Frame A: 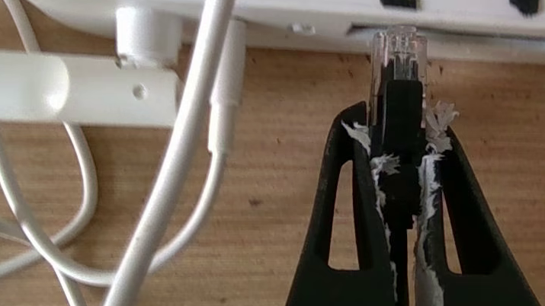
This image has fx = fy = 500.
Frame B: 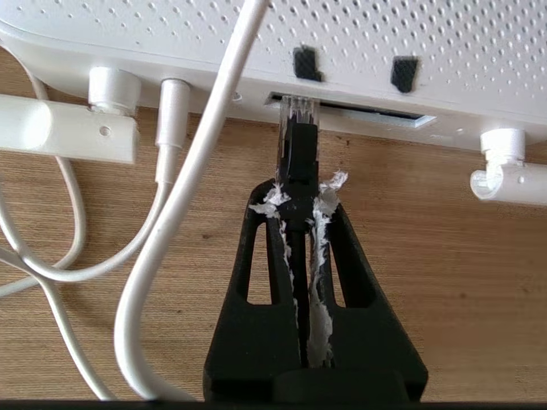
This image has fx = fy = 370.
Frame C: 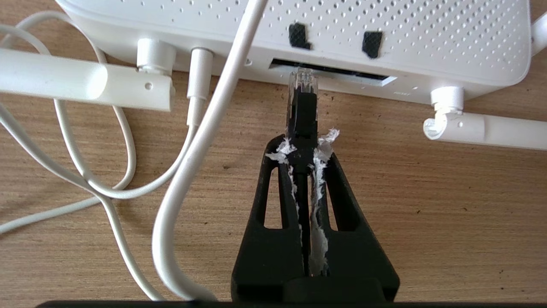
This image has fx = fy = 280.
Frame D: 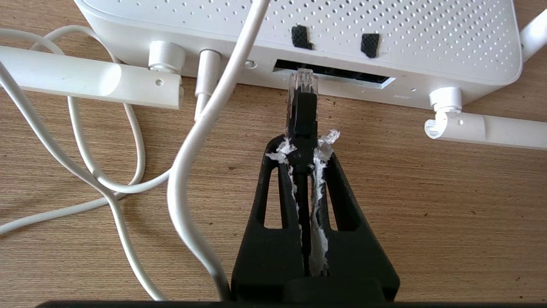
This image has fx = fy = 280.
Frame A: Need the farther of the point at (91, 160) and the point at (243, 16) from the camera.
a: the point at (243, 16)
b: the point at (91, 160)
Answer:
b
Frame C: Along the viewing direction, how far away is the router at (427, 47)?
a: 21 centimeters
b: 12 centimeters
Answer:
b
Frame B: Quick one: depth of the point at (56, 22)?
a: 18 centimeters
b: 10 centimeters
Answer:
b
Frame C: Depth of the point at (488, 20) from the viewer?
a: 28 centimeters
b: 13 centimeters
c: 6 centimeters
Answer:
b
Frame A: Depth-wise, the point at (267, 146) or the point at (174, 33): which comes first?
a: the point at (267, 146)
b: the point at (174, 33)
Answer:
b
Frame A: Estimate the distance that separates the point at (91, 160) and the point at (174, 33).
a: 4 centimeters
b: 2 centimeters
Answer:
a
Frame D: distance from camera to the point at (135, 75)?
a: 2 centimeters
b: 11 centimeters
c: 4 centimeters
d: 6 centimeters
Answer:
b
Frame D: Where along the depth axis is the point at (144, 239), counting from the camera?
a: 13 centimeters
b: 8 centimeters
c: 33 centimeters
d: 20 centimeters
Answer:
a
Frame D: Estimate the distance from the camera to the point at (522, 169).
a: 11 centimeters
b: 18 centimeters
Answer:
b
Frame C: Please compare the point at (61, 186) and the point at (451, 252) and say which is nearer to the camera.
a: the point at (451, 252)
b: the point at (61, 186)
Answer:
b
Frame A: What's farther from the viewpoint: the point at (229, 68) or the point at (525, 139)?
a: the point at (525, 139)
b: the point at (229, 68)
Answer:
a
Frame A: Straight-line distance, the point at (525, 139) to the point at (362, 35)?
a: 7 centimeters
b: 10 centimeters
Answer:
a
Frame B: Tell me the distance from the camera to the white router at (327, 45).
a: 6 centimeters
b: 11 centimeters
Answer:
b
